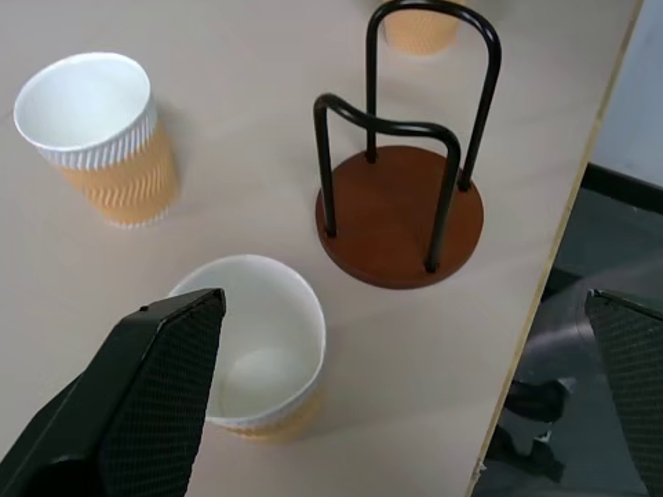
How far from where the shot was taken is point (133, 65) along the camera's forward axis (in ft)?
1.011

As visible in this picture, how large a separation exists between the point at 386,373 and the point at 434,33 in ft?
0.852

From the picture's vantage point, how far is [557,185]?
352 millimetres

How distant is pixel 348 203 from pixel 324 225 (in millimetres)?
24

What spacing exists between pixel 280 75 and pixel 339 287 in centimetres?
18.9

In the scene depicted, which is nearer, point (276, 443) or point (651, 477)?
point (651, 477)

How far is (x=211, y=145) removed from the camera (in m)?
0.387

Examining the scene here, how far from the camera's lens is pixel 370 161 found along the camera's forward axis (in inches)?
14.15

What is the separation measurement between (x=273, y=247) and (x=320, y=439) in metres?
0.121

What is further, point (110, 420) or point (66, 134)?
point (66, 134)

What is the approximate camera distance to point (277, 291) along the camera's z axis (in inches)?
9.63

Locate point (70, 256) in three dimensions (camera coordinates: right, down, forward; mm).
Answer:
(-164, 5, 345)

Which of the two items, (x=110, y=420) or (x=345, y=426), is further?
(x=345, y=426)

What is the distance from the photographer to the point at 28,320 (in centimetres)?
32.4

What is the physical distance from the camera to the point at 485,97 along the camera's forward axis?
0.271 m

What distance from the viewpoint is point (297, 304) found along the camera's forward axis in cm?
24.3

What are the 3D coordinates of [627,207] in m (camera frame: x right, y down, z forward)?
(0.584, -0.082, 1.053)

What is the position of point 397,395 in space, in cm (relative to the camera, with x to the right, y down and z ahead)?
(3.6, 8.0, 29.0)

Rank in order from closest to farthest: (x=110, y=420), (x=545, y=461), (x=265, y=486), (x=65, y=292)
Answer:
(x=110, y=420)
(x=265, y=486)
(x=65, y=292)
(x=545, y=461)

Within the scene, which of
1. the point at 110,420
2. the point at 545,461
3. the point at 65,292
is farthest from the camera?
the point at 545,461

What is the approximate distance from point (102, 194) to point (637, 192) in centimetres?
98.4

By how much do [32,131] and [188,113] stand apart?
130 millimetres

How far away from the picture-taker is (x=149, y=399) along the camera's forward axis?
0.230 ft
